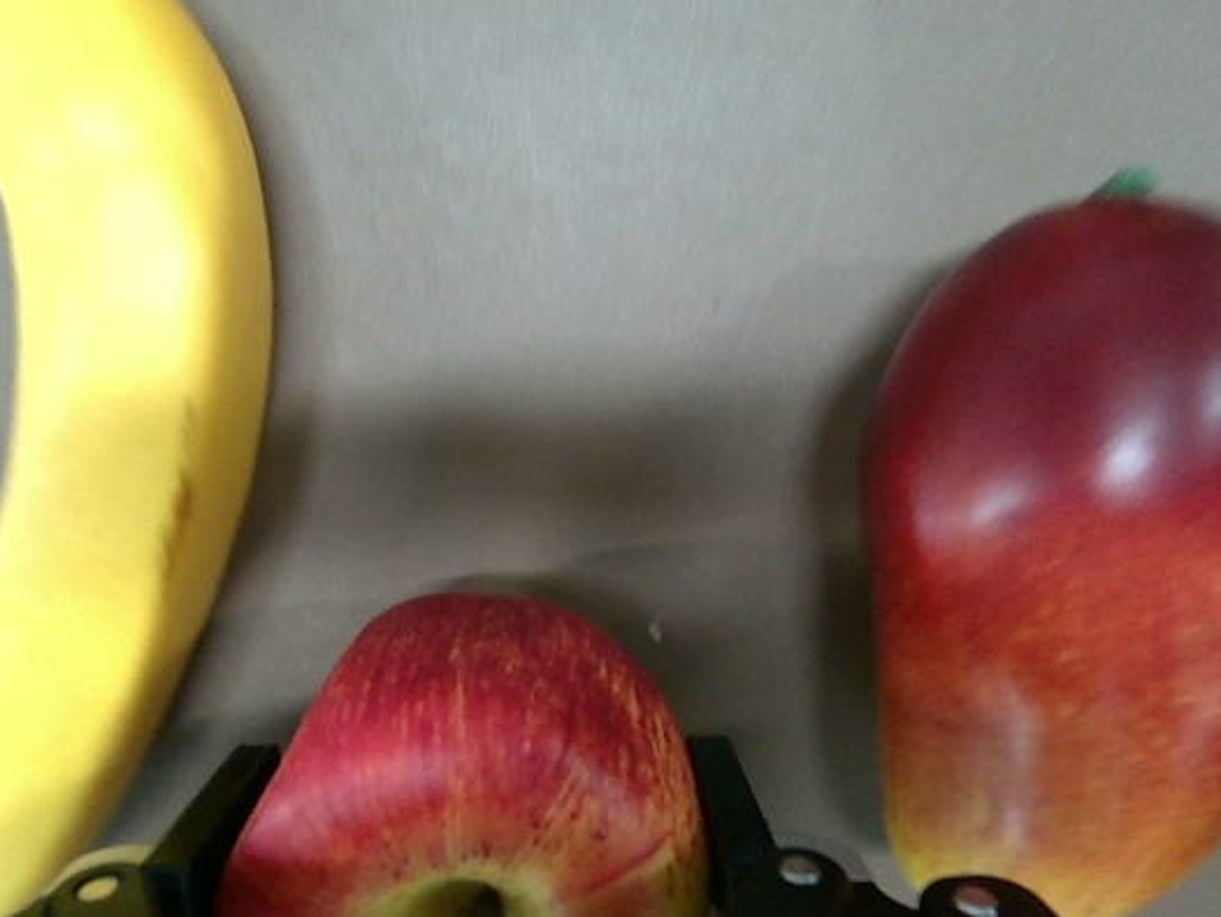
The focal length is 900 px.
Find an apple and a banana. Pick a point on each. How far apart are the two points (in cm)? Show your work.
Apple: at (479, 809), depth ≈ 11.5 cm
Banana: at (82, 73), depth ≈ 13.1 cm
Difference in the image plane ≈ 11.7 cm
Depth difference = 13.1 − 11.5 = 1.6 cm
Distance = √(difference in the image plane² + depth difference²) = √(11.7² + 1.6²) = 11.8 cm
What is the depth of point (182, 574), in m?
0.15
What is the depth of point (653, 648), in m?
0.18
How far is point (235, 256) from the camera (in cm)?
14.1
